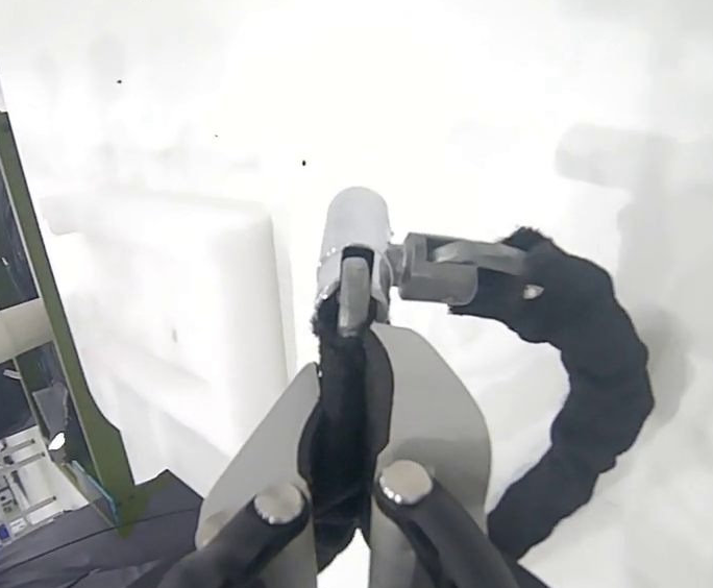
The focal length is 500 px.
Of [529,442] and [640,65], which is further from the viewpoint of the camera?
[529,442]

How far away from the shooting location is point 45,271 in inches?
27.05

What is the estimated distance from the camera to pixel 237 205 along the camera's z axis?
315mm

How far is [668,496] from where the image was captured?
0.610ft

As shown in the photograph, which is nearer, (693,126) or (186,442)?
(693,126)

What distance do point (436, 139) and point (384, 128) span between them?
1.12 inches

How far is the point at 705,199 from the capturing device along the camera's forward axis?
0.524 ft

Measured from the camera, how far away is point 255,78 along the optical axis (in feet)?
0.934

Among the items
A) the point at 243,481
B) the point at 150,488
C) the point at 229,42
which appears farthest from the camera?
the point at 150,488

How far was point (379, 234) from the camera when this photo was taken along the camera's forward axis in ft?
0.434

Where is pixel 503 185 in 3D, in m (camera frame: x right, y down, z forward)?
(0.058, -0.042, 0.204)

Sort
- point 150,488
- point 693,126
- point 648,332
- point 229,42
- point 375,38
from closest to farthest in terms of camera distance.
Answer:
1. point 693,126
2. point 648,332
3. point 375,38
4. point 229,42
5. point 150,488

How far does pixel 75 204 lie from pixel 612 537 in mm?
419

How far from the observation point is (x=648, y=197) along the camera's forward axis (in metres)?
0.170

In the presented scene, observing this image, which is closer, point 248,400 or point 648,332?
point 648,332

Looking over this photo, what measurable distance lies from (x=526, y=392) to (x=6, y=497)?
21.255 feet

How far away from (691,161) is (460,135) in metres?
0.083

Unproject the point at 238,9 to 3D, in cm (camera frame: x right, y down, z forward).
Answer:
(-6.2, -14.8, 28.0)

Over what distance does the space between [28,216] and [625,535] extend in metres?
0.742

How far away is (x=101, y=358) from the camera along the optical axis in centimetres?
55.6

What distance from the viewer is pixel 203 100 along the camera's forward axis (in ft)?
1.049

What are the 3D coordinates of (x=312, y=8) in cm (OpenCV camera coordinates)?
(-2.0, -13.1, 24.8)

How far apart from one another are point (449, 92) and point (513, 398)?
5.17 inches
